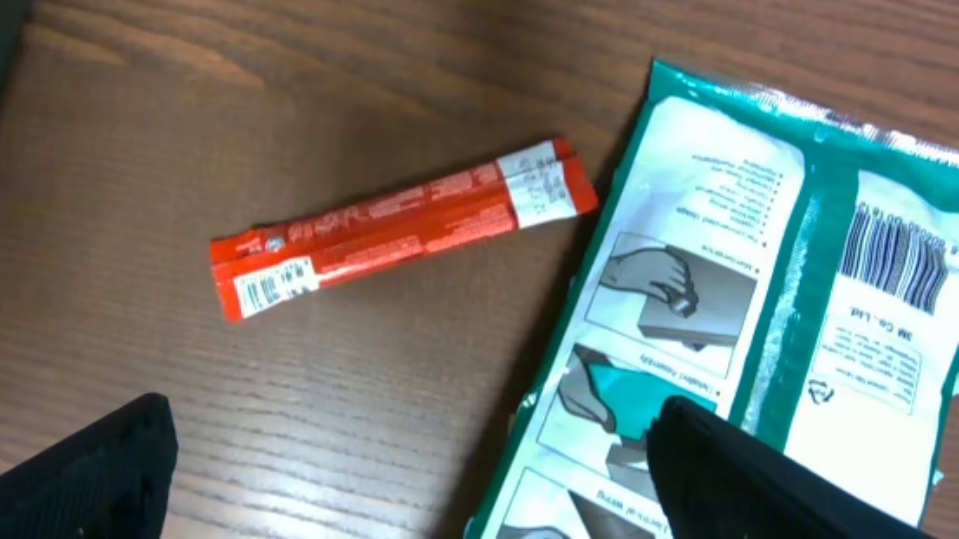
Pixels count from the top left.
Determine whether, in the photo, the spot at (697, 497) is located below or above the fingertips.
Below.
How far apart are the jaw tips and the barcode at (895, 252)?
21.0 cm.
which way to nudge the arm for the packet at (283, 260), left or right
Left.
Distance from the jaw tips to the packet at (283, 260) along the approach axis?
12.5 cm.
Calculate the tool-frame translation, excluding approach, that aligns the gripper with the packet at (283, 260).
4.9 cm to the left and 3.9 cm down.
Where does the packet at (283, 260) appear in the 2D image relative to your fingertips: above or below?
Above.
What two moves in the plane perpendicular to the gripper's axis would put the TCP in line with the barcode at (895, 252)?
17.8 cm to the right and 2.5 cm down.
